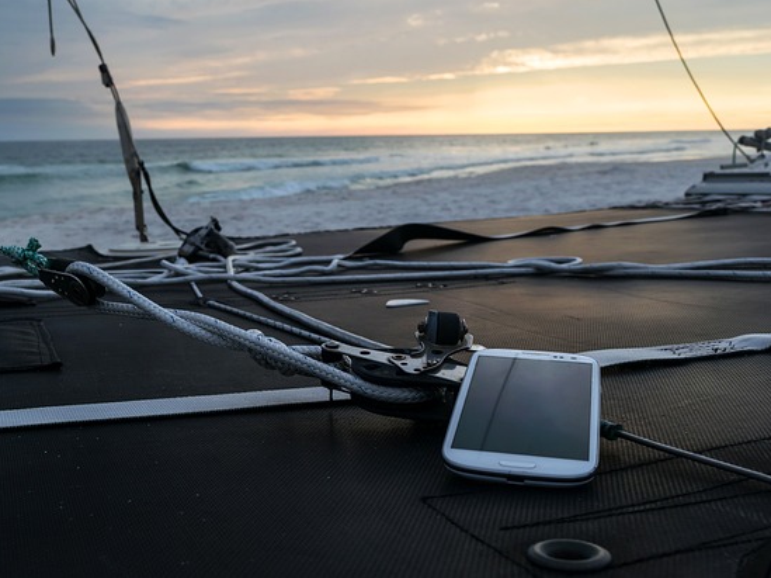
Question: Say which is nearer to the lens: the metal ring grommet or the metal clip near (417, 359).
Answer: The metal ring grommet.

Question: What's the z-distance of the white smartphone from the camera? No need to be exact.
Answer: 61 cm.

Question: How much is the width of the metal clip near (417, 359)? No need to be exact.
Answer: 4 cm.

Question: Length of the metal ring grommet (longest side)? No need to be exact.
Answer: 3 cm.

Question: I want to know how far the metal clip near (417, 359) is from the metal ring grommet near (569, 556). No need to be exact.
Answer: 17 cm.

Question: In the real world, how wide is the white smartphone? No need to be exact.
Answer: 7 cm.

